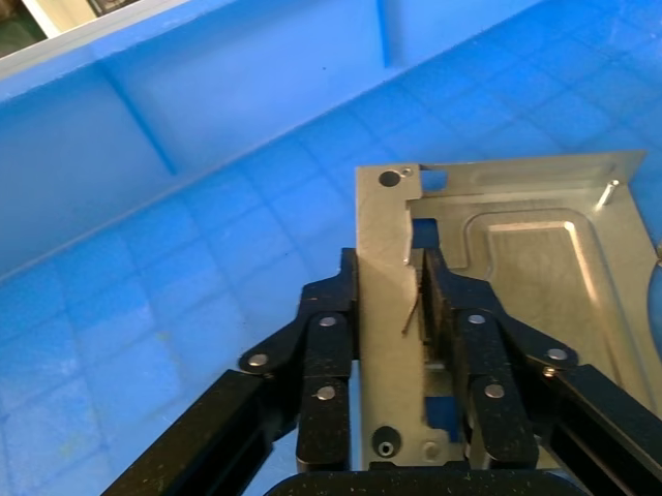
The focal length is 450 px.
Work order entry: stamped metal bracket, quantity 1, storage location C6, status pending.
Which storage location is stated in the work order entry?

The stated storage location is C6.

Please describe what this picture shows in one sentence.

The picture shows a black two-fingered gripper positioned around the edge of a stamped metal part inside a blue plastic bin.

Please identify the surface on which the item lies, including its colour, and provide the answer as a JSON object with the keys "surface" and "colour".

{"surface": "floor of a plastic bin with a grid pattern", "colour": "blue"}

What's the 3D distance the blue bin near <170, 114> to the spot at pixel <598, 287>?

I get 0.227 m.

